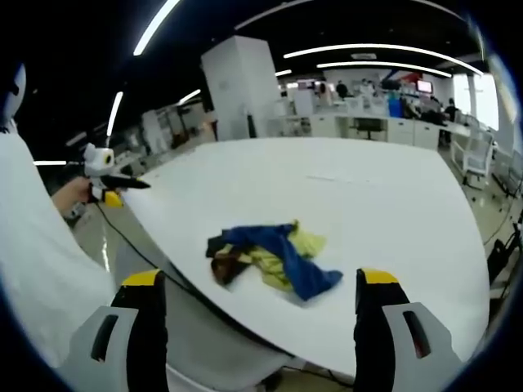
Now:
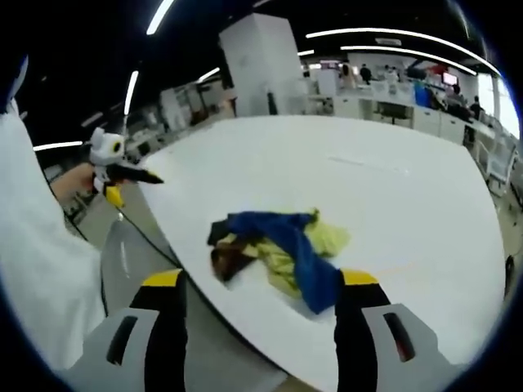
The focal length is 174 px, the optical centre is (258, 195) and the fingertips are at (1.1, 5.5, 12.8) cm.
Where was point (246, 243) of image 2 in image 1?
[241, 252]
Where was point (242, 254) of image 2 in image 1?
[238, 261]
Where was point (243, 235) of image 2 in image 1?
[238, 246]
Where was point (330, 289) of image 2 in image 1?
[315, 281]
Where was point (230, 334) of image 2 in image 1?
[231, 328]
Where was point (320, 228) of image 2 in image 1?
[301, 235]
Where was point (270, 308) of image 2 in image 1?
[266, 302]
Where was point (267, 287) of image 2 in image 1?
[262, 286]
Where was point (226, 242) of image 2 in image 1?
[224, 252]
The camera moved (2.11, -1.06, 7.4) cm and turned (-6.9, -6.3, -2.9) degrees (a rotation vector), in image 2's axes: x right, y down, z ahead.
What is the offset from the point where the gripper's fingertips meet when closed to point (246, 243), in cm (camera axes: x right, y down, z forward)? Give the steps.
In image 1: (241, 252)
Lens distortion: too large to triangulate
Depth ≈ 34.0 cm
Right of the camera = (x − centre x) × depth / focal length = (246 − 258) × 34.0 / 174 = -2.3 cm
Down from the camera = (y − centre y) × depth / focal length = (243 − 195) × 34.0 / 174 = 9.4 cm
Offset = (right, down, depth) − fingertips = (-2.3, 9.4, 34.0) − (1.1, 5.5, 12.8) = (-3.4, 3.9, 21.2) cm
Would closing now pinch that exact spot? no
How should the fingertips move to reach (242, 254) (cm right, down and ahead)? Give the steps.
In image 1: (238, 261)
Lens distortion: too large to triangulate
Depth ≈ 32.1 cm
Right of the camera ≈ -3.2 cm
Down from the camera ≈ 11.3 cm
Offset = (right, down, depth) − fingertips = (-3.2, 11.3, 32.1) − (1.1, 5.5, 12.8) = (-4.3, 5.8, 19.3) cm
Would closing now pinch that exact spot? no
